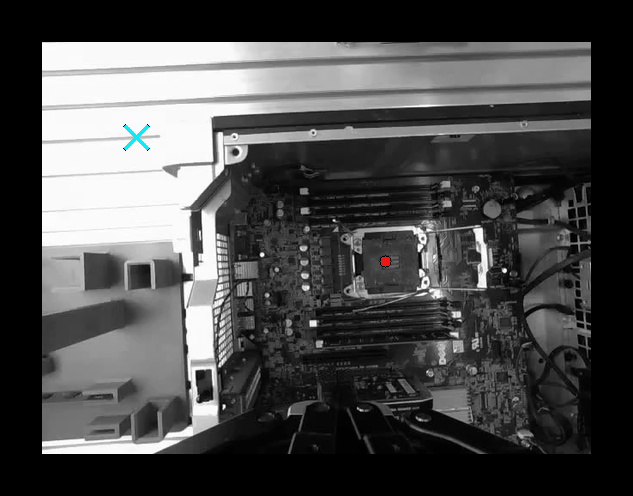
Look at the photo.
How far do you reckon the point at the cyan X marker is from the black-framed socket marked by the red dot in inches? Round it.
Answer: 12
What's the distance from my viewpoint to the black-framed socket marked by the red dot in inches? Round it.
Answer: 14
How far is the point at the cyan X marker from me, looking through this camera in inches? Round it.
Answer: 15
